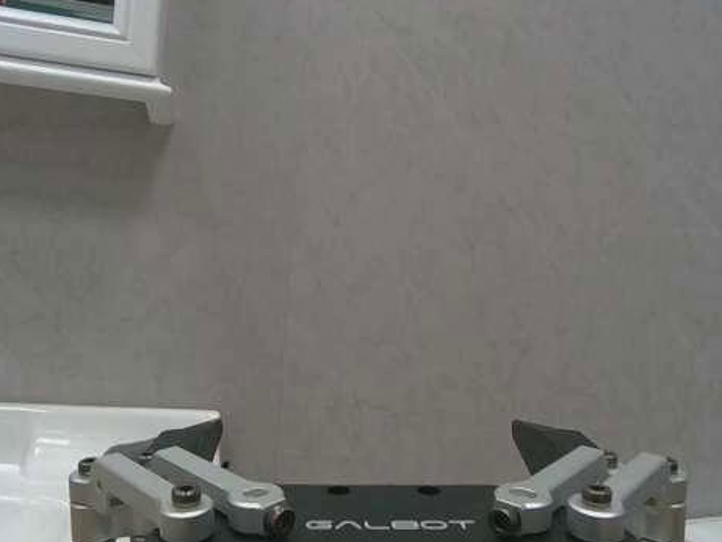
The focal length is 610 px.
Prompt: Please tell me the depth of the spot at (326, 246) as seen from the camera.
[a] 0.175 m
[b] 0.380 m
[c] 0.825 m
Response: c

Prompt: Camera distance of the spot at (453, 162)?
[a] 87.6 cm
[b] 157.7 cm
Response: a

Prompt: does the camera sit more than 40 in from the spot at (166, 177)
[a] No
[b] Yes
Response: a

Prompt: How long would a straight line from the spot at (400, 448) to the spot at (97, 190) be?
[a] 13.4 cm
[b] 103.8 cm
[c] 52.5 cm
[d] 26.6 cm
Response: c

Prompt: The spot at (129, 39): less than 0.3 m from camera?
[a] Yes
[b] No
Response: b

